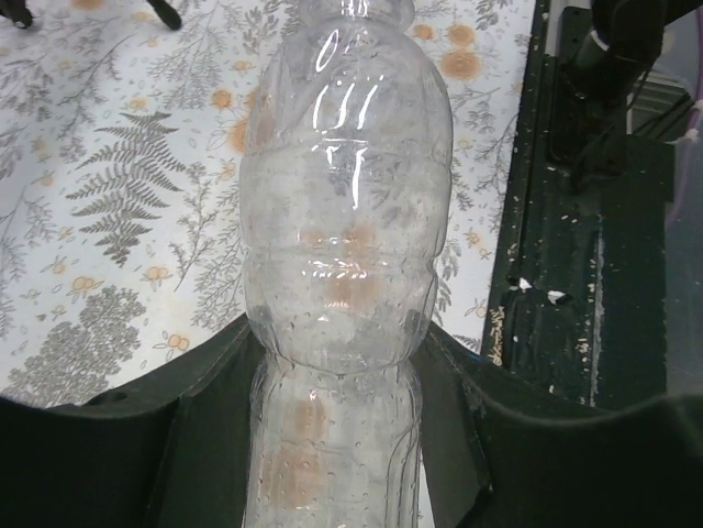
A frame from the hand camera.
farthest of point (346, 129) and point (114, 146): point (114, 146)
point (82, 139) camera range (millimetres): 396
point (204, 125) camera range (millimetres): 403
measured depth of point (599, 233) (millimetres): 370
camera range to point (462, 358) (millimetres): 99
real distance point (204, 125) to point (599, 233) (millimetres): 368
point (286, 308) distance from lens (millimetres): 98
